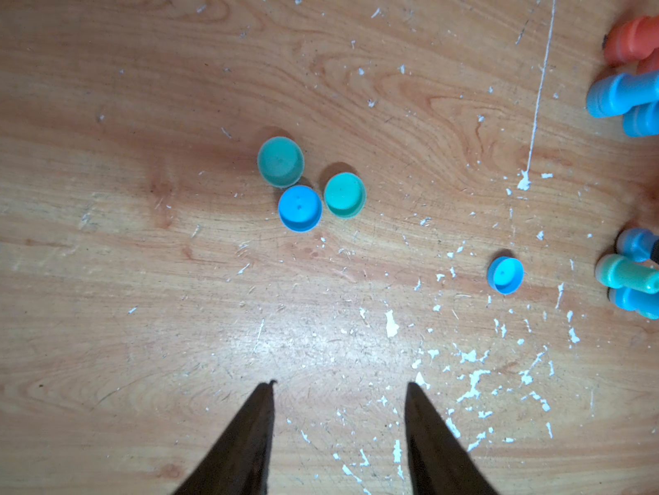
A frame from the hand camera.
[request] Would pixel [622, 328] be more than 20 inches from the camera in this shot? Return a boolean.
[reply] false
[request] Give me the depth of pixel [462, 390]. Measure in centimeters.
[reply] roughly 22.8 centimeters
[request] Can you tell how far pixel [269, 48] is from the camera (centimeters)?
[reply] roughly 15.3 centimeters
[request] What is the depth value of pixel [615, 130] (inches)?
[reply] roughly 8.2 inches
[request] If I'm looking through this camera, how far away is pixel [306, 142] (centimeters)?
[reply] roughly 16.7 centimeters
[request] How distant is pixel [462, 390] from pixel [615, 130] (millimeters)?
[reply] roughly 228 millimeters
